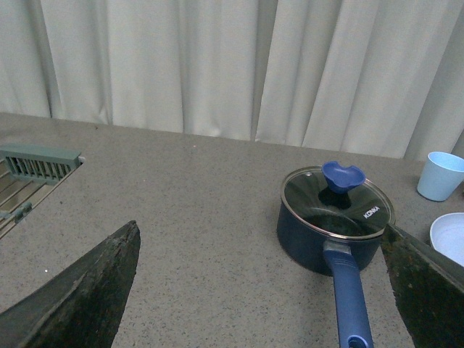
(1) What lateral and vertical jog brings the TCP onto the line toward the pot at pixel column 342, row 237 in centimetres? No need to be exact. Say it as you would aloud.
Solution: Right: thirteen centimetres, down: eighteen centimetres.
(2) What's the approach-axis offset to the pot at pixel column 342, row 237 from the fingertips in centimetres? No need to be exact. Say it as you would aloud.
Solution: Twenty centimetres.
